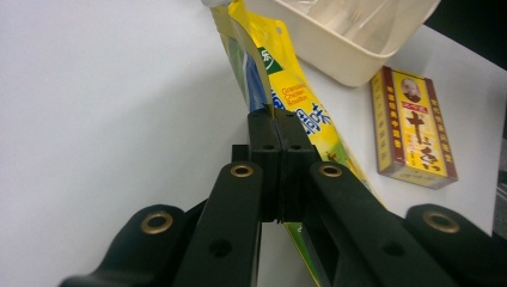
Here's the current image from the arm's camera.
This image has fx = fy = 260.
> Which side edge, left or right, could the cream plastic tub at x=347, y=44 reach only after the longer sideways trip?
Left
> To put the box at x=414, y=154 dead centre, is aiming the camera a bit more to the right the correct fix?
Yes
